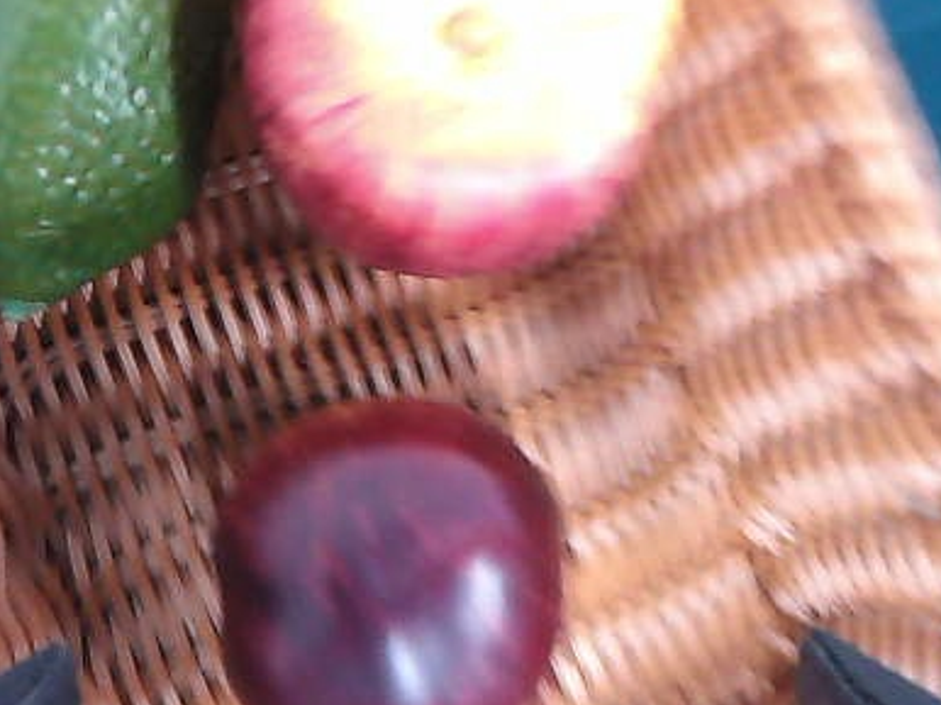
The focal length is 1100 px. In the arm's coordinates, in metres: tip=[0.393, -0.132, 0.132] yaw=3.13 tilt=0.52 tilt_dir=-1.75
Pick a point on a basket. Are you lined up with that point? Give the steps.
Basket: pixel (669, 552)
Going straight down, the gripper lands at: (426, 649)
Gap right in the image ≈ 0.055 m
Gap up in the image ≈ 0.015 m
Image right, in the arm's axes = (cos(yaw), sin(yaw)) = (cos(3.13), sin(3.13)) = (-1.000, 0.012)
Image up, in the arm's axes = (-sin(yaw), cos(yaw)) = (-0.012, -1.000)
Move = gap right × image right + gap up × image up = 0.055 × (-1.000, 0.012) + 0.015 × (-0.012, -1.000) = (-0.055, -0.014) m
Target = tip + move = (0.393, -0.132) + (-0.055, -0.014) = (0.338, -0.146) m
Distance to move = √((-0.055)² + (-0.014)²) = 0.057 m
Lined up (within 0.02 m)? 0.057 ≥ 0.02, so no
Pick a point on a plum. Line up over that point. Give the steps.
Plum: pixel (388, 581)
Going straight down, the gripper lands at: (426, 649)
Gap right in the image ≈ -0.005 m
Gap up in the image ≈ 0.009 m
Image right, in the arm's axes = (cos(yaw), sin(yaw)) = (cos(3.13), sin(3.13)) = (-1.000, 0.012)
Image up, in the arm's axes = (-sin(yaw), cos(yaw)) = (-0.012, -1.000)
Move = gap right × image right + gap up × image up = -0.005 × (-1.000, 0.012) + 0.009 × (-0.012, -1.000) = (0.005, -0.009) m
Target = tip + move = (0.393, -0.132) + (0.005, -0.009) = (0.398, -0.141) m
Distance to move = √(0.005² + (-0.009)²) = 0.010 m
Lined up already (within 0.02 m)? 0.010 < 0.02, so yes
